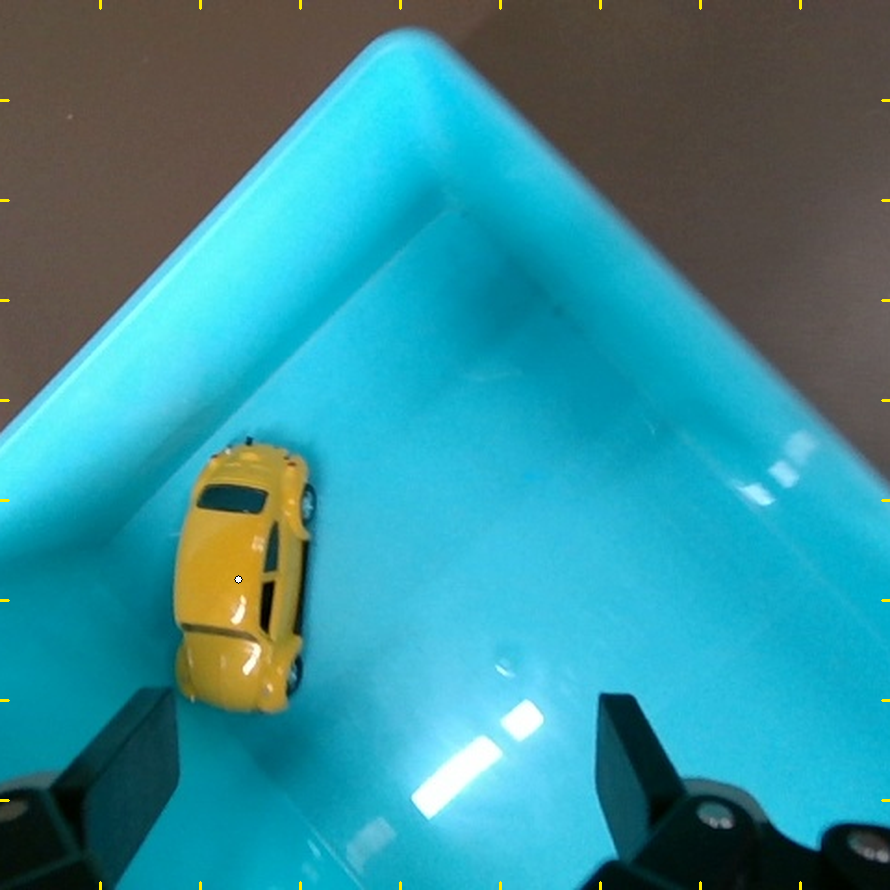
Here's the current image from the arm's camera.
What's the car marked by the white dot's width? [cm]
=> That'd be about 5.0 centimeters.
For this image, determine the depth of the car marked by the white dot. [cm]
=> The camera is 26.4 centimeters from the car marked by the white dot.
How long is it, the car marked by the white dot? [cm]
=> Roughly 10.6 centimeters at its longest.
